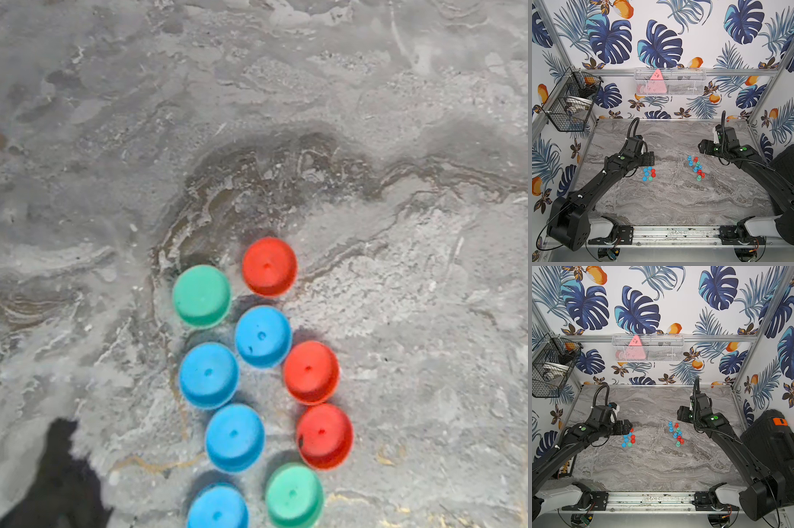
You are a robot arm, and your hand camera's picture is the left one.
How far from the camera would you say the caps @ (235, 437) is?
approximately 22.6 centimetres
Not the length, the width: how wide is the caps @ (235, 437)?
approximately 2.6 centimetres
